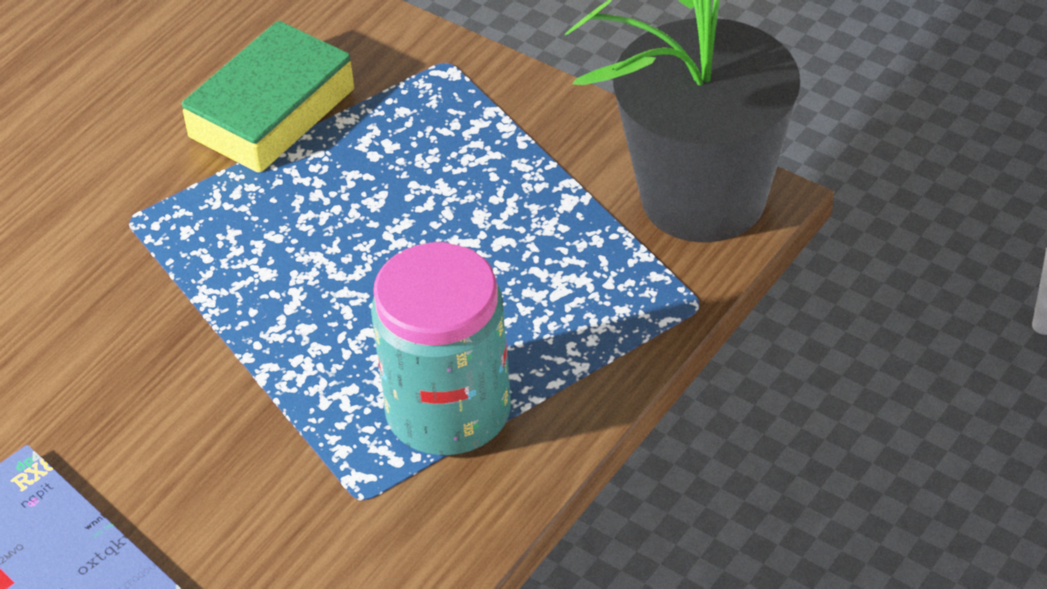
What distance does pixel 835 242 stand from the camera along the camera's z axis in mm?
2794

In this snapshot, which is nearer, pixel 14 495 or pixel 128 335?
pixel 14 495

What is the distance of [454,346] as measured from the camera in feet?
4.472

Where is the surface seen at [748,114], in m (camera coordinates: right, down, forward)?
(0.149, -0.119, 1.481)

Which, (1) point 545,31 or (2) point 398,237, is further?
(1) point 545,31

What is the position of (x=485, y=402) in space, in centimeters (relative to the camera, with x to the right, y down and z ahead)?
(-2.4, 6.8, 141.1)

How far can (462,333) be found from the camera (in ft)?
4.454

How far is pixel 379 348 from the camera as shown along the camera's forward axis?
1.393 meters

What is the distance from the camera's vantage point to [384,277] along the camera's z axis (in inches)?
54.36

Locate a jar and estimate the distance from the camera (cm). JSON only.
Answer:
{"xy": [442, 348], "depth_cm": 136.2}

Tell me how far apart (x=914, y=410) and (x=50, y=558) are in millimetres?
1434

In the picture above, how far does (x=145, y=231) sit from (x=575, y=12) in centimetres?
159.6

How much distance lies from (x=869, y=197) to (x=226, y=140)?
1.389 m

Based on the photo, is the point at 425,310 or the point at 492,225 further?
the point at 492,225

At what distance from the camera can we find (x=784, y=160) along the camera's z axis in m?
2.895

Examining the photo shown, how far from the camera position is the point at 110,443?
1.462 meters

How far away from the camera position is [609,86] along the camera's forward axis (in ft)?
9.857

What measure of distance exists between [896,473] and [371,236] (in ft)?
3.727
